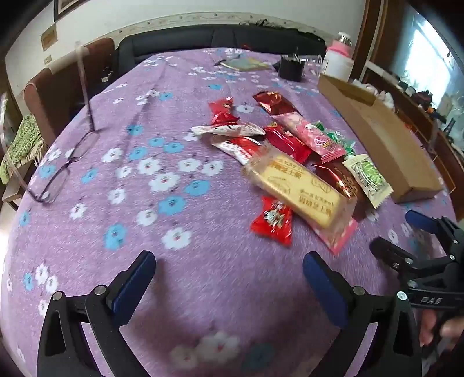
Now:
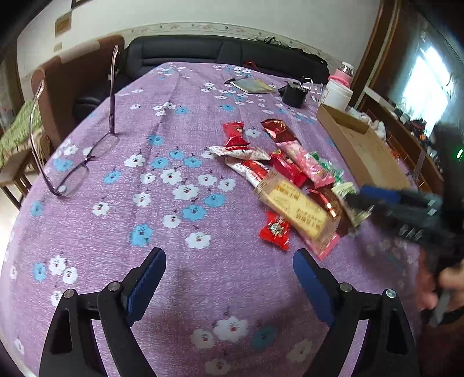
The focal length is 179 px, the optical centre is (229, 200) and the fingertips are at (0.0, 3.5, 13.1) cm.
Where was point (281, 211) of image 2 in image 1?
[280, 194]
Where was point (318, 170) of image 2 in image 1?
[324, 141]
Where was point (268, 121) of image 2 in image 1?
[261, 94]
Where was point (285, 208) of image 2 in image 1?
[284, 190]
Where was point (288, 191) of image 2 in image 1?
[287, 168]
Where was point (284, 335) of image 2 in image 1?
[284, 354]
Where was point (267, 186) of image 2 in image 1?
[259, 164]
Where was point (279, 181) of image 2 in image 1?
[274, 156]
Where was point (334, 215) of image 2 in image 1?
[348, 195]
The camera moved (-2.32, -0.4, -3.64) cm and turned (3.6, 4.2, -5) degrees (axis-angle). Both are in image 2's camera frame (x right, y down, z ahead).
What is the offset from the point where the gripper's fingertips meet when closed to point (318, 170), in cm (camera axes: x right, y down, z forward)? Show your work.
Same point in image 1: (324, 141)
Lens distortion: too large to triangulate
Estimated depth ≈ 20.4 cm
Right of the camera ≈ 11.4 cm
Down from the camera ≈ -3.7 cm
Offset = (right, down, depth) - fingertips = (11.4, -3.7, 20.4) - (0.0, 3.5, 13.1) = (11.4, -7.2, 7.3) cm
Between the fingers? no
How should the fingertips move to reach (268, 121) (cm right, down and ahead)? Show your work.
Same point in image 1: (261, 94)
Lens distortion: too large to triangulate
Estimated depth ≈ 26.8 cm
Right of the camera ≈ 6.4 cm
Down from the camera ≈ -12.9 cm
Offset = (right, down, depth) - fingertips = (6.4, -12.9, 26.8) - (0.0, 3.5, 13.1) = (6.4, -16.4, 13.7) cm
Between the fingers? no
